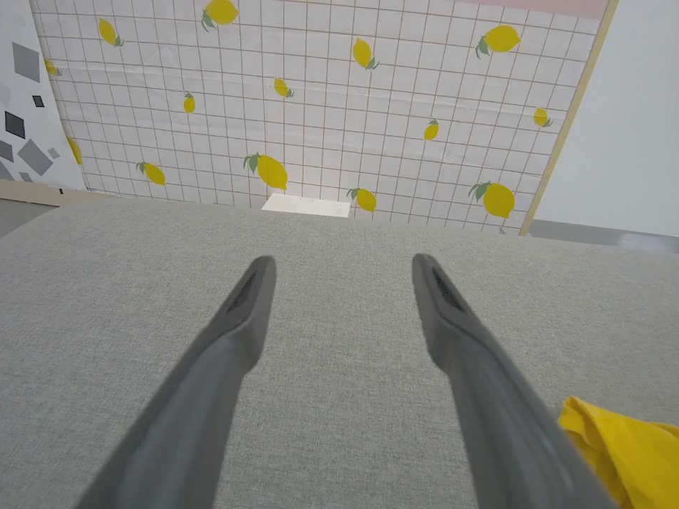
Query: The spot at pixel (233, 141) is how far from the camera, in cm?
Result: 84.5
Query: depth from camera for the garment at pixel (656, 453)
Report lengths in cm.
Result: 17.1
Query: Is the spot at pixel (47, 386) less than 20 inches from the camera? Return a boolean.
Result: True
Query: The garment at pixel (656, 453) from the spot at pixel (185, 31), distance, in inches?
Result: 37.0
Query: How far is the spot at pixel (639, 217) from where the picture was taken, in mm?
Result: 1026
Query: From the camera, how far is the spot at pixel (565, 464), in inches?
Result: 2.1
